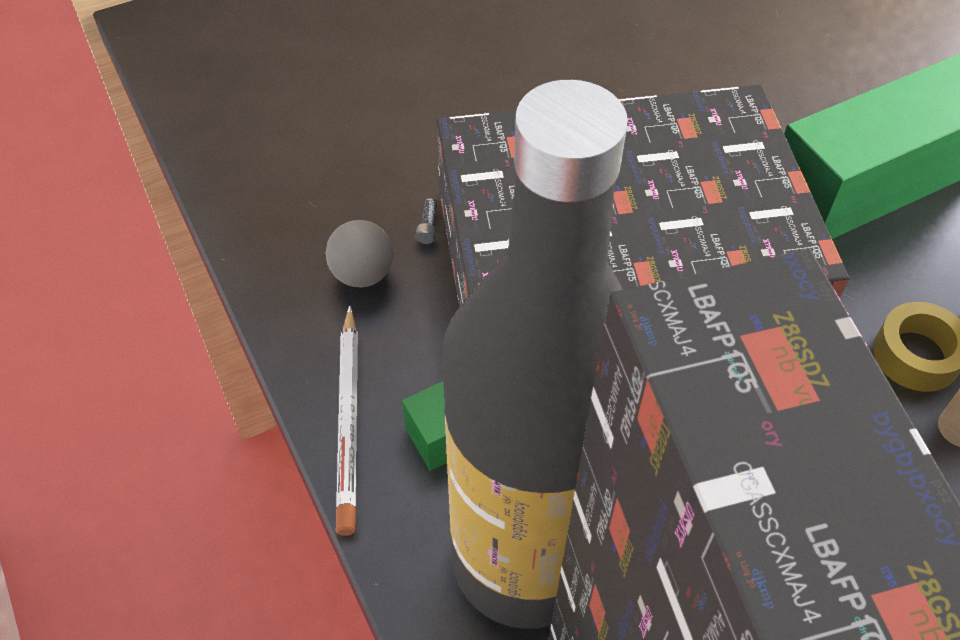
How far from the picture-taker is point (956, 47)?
0.75 m

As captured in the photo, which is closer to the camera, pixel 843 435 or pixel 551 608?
pixel 843 435

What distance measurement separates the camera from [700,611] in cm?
24.6

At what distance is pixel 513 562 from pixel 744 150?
29.1cm

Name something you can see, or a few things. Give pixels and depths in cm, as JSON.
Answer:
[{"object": "pencil", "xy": [347, 429], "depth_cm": 55.4}]

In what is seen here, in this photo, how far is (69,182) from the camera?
5.103ft

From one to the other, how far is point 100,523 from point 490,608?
88.2 centimetres

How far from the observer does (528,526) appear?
1.324ft

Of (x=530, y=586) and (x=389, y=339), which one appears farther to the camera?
(x=389, y=339)

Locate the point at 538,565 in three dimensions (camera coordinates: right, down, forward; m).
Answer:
(0.025, 0.104, 0.435)

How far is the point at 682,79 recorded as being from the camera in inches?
28.65

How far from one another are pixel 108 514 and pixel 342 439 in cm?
80.6

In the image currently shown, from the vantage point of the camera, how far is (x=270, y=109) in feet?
2.33

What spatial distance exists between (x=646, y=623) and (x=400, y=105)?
487 millimetres

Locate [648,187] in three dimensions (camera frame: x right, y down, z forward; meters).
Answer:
(0.095, -0.074, 0.578)

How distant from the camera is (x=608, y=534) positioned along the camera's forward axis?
0.32 m

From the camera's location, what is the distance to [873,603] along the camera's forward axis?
0.21 metres

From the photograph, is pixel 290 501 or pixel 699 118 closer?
pixel 699 118
